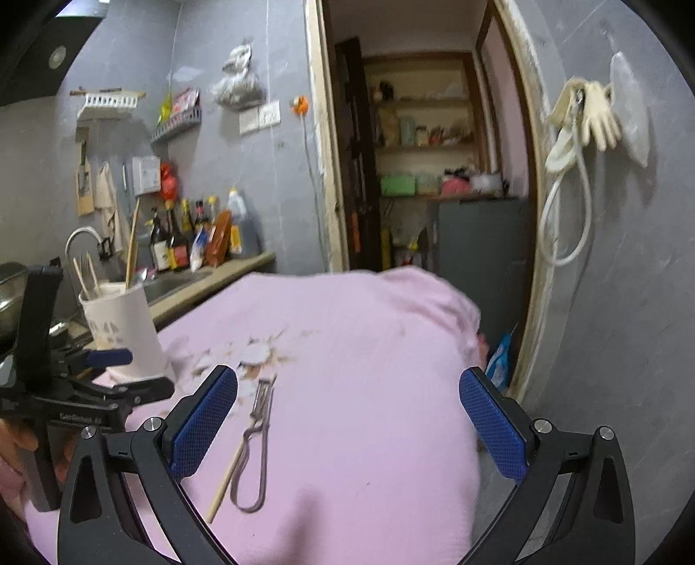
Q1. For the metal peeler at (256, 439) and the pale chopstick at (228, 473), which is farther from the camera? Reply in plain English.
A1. In terms of distance to the camera, between the metal peeler at (256, 439) and the pale chopstick at (228, 473) the larger belongs to the metal peeler.

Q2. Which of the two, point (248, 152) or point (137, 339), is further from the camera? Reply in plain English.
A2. Seen from the camera, of point (248, 152) and point (137, 339) the further one is point (248, 152).

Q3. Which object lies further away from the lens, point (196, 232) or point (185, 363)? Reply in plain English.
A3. Of the two, point (196, 232) and point (185, 363), the farther is point (196, 232).

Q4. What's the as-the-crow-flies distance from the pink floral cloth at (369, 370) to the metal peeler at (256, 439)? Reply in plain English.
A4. The distance of the pink floral cloth at (369, 370) from the metal peeler at (256, 439) is about 13.8cm.

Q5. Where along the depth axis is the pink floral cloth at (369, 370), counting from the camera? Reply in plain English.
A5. As far as I can tell, the pink floral cloth at (369, 370) is 27.7cm from the camera.

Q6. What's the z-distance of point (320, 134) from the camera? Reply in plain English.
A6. Along the camera's viewing axis, point (320, 134) is 75.9cm out.

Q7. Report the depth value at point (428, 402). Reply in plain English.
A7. Point (428, 402) sits 21.6cm from the camera.

